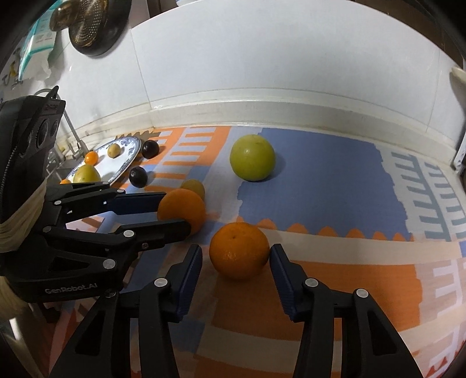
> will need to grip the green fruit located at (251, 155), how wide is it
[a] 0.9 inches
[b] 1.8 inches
[b]
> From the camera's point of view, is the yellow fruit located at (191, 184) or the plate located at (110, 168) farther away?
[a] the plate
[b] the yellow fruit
[a]
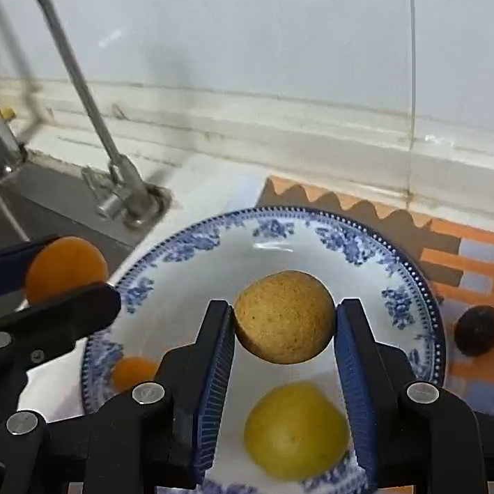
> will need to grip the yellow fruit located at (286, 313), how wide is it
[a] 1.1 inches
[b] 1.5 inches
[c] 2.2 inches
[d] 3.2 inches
[a]
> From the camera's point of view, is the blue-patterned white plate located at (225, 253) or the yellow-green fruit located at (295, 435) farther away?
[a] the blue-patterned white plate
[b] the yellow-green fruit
[a]
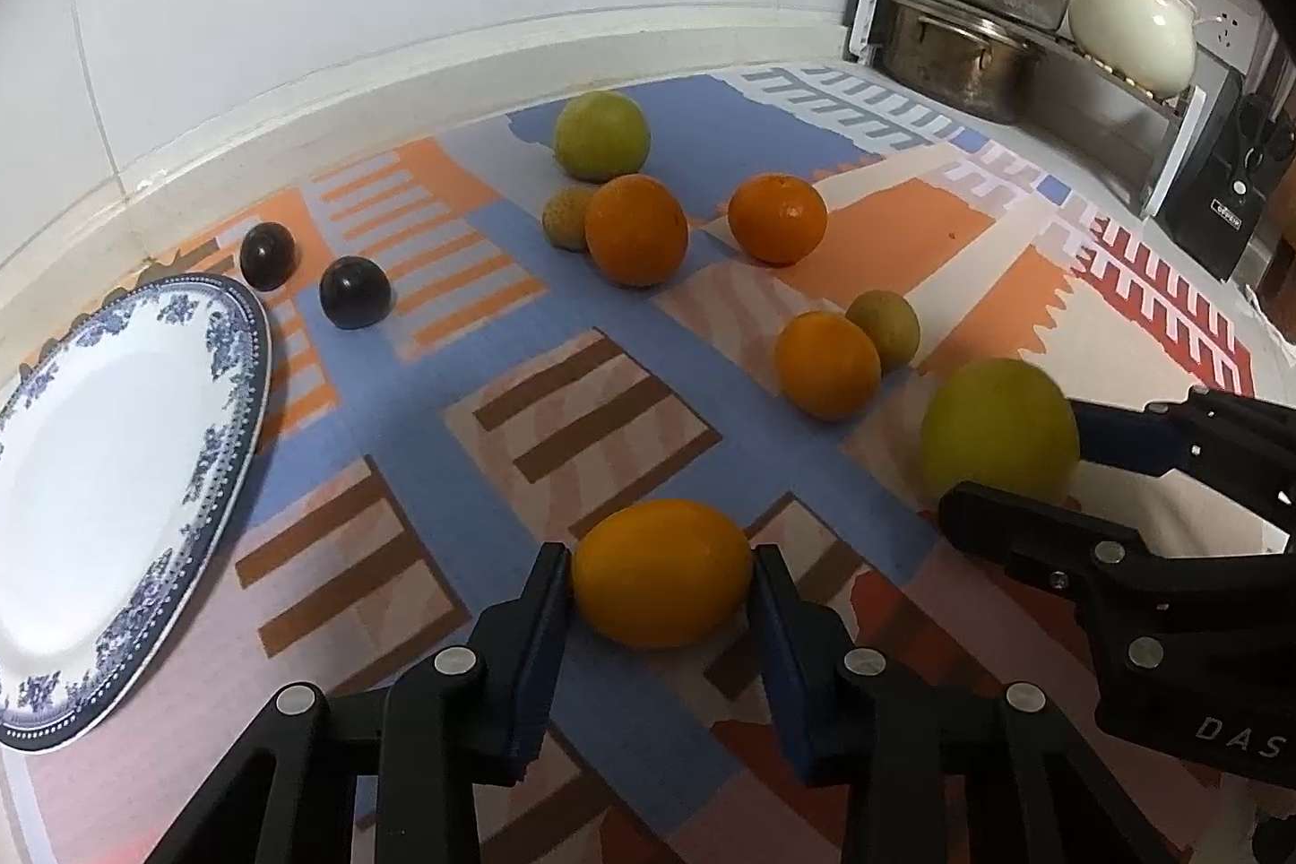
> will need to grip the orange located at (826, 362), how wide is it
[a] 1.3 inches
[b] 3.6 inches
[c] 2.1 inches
[a]
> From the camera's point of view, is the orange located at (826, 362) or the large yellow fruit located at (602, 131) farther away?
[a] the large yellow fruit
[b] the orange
[a]
